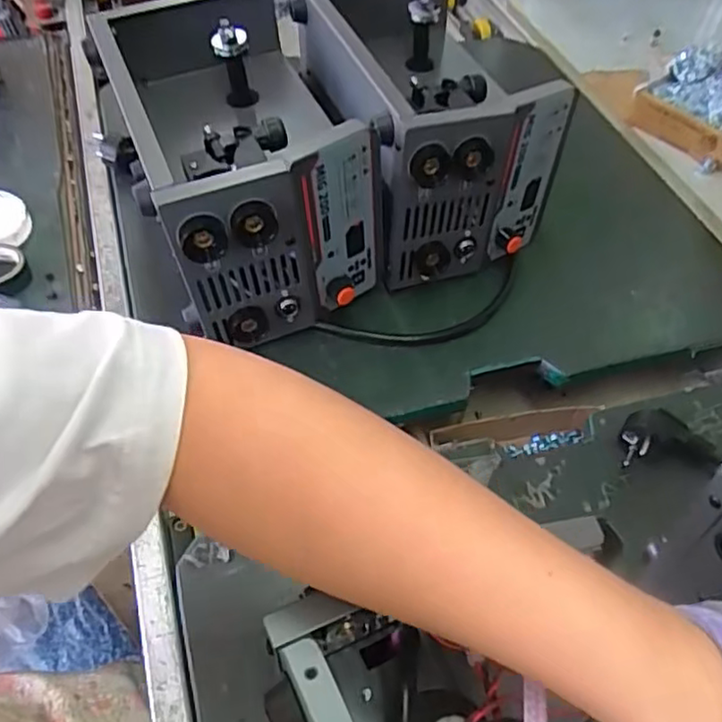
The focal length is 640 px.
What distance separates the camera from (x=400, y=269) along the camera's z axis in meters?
0.58

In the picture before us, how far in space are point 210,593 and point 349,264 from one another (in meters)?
0.29

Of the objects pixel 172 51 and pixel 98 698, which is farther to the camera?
pixel 172 51

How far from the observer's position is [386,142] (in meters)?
0.52

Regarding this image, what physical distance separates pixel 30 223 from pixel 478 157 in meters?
0.45

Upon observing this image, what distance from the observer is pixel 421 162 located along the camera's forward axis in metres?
0.51

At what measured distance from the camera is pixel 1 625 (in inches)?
22.83

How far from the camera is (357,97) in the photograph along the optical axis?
633 mm

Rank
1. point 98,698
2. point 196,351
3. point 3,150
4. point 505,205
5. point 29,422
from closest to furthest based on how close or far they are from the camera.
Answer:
point 29,422 < point 196,351 < point 98,698 < point 505,205 < point 3,150

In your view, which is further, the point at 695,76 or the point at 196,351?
the point at 695,76

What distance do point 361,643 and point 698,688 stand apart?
0.20 meters

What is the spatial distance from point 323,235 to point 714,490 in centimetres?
33.4

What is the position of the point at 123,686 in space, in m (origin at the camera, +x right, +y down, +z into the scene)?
(-0.181, 0.249, 0.473)

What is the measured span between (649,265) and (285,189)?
38.3cm

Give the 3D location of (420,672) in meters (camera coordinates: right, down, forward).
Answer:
(0.032, 0.166, 0.323)

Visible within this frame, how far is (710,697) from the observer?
0.17m

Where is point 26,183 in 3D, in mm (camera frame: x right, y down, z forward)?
(-338, -176, 684)

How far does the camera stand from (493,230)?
23.28 inches

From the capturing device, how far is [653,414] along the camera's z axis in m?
0.49

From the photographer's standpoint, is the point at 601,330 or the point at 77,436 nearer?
the point at 77,436

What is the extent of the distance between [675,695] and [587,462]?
32.8cm

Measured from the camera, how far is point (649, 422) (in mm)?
483

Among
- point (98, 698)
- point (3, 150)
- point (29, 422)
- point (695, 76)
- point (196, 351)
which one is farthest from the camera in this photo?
point (695, 76)
